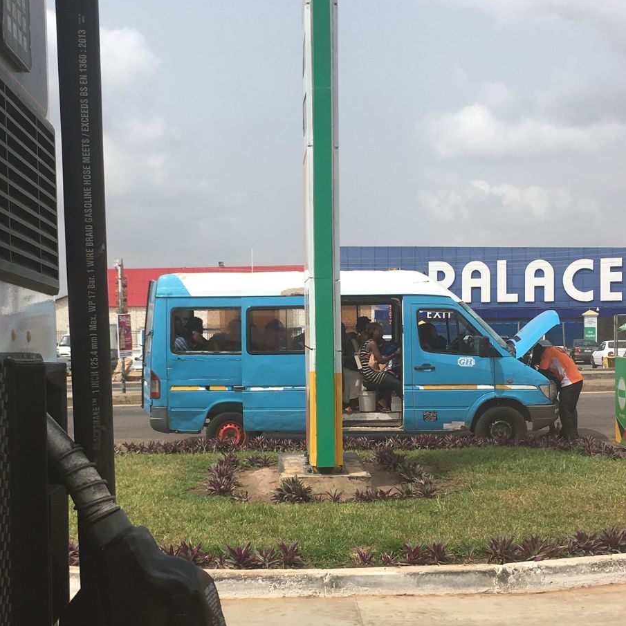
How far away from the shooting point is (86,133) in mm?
1822

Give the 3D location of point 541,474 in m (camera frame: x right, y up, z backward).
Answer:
(2.26, -1.60, -9.68)

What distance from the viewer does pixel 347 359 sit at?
13957mm

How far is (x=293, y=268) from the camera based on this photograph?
169ft

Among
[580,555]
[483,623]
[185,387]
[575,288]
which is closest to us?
[483,623]

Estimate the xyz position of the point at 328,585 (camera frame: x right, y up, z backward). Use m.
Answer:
(0.10, -1.78, -6.33)

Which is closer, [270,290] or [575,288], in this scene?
[270,290]

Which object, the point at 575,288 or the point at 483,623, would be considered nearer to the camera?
the point at 483,623

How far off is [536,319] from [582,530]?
697 cm

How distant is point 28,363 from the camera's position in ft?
4.89

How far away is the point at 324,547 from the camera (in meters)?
6.93

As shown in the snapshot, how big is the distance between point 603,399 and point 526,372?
31.3 ft

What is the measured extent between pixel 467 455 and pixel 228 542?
4.54m

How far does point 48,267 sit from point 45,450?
516 millimetres

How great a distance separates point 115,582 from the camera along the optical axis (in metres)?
1.44

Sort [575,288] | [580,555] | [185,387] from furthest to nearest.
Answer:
1. [575,288]
2. [185,387]
3. [580,555]

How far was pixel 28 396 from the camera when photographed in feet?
4.81

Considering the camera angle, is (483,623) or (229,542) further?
(229,542)

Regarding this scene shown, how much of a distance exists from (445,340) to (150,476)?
5.14 m

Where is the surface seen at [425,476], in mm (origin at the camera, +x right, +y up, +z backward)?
(1123, -1626, -9740)

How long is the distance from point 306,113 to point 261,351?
4868mm

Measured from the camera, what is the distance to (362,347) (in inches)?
549

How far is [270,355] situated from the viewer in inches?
538
